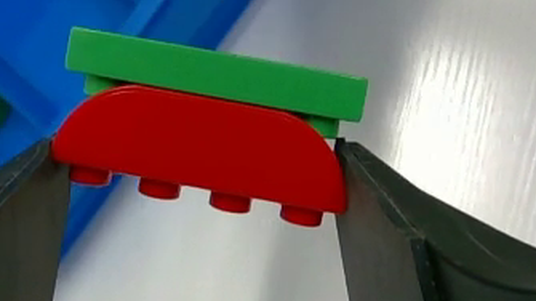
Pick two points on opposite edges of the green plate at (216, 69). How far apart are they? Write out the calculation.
Actual size ≈ 6.3 cm
Edge pixels: (66, 56), (363, 110)
Size in pixels = √((363 - 66)² + (110 - 56)²) = 302 px
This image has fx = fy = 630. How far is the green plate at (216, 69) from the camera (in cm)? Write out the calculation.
Distance from the camera = focal length × actual size / size in pixels = 630 × 6.3 / 302 = 13.1 cm
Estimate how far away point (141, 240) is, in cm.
35.3
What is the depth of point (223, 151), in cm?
13.0
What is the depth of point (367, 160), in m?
0.128
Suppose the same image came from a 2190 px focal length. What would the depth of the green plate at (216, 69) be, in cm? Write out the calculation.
Distance from the camera = focal length × actual size / size in pixels = 2190 × 6.3 / 302 = 45.7 cm
